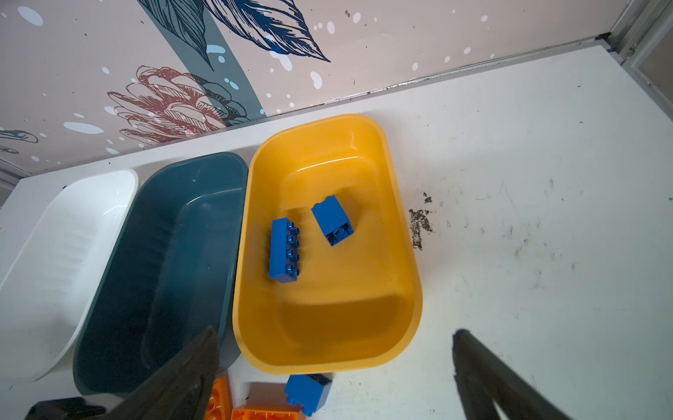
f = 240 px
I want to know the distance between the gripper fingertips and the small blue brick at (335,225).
16.4 centimeters.

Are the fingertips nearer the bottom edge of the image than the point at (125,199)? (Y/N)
Y.

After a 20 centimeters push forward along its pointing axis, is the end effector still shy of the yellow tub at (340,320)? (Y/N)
N.

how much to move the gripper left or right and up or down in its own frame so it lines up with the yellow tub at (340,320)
Right by 0.7 centimeters, down by 12.1 centimeters.

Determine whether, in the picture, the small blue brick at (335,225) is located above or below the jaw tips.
Above.

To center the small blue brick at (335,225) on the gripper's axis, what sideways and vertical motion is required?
Right by 0.2 centimeters, down by 4.4 centimeters.

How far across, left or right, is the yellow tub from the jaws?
Right by 0.7 centimeters.

